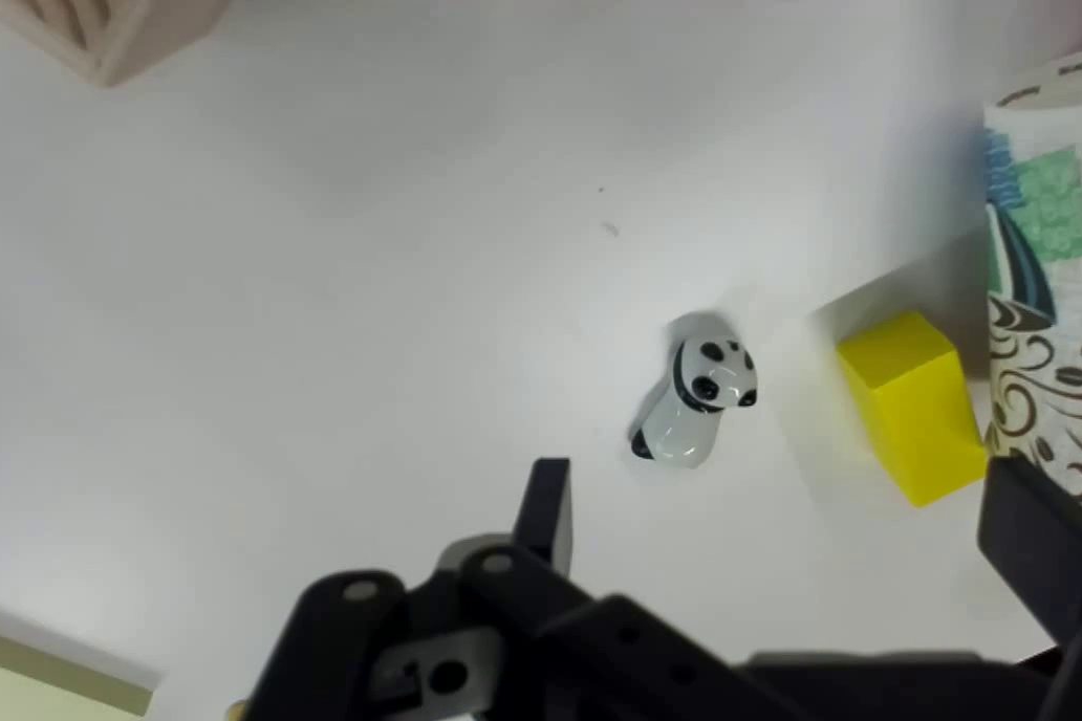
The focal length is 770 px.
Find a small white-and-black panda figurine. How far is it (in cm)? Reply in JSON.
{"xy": [712, 386], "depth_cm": 24.0}
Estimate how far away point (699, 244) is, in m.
0.23
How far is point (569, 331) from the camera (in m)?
0.24
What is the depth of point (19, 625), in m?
0.27
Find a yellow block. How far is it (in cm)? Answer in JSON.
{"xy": [899, 359], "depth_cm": 24.9}
